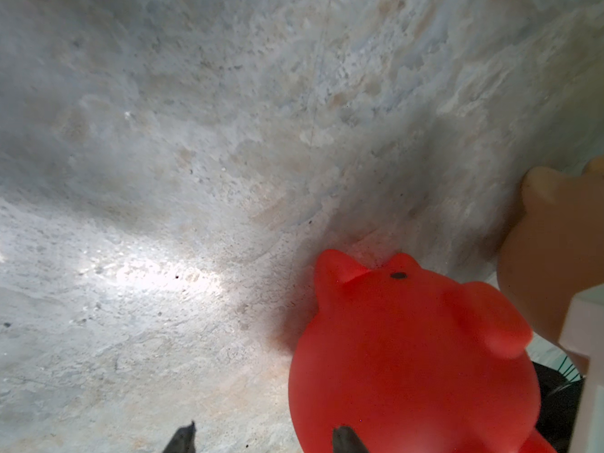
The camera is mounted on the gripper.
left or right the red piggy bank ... Right
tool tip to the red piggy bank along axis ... 24 mm
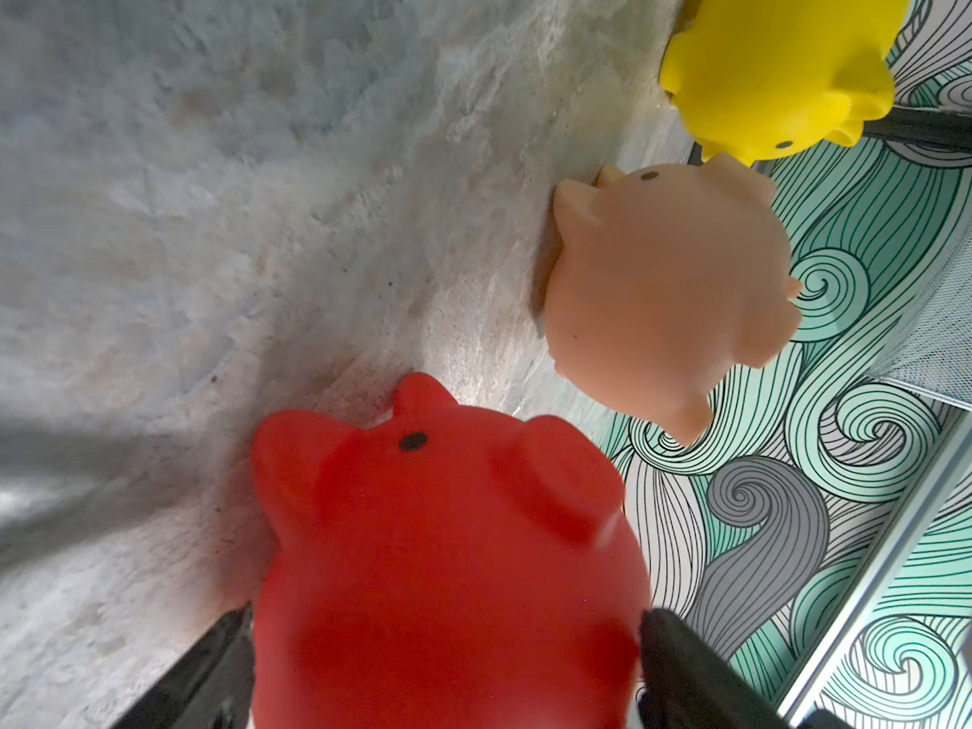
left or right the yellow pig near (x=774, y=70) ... Right
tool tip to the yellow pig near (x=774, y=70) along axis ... 210 mm
